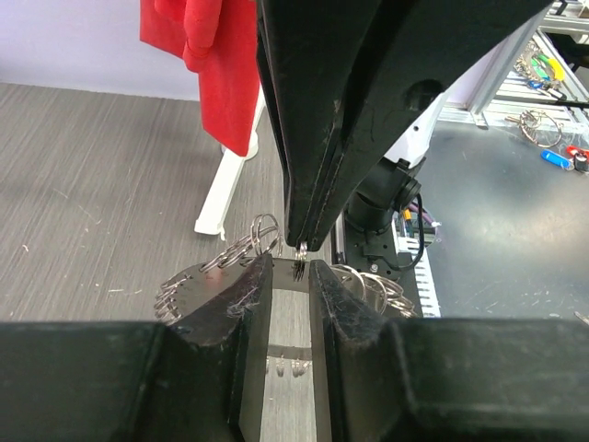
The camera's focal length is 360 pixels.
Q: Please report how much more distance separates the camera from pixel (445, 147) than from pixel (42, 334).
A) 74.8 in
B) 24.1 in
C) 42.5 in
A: B) 24.1 in
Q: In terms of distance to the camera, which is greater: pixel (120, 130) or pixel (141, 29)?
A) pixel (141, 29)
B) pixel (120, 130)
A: B) pixel (120, 130)
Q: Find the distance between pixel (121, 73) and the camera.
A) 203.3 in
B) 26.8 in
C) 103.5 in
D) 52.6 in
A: B) 26.8 in
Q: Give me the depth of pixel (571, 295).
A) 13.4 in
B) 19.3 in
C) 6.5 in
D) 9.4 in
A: B) 19.3 in
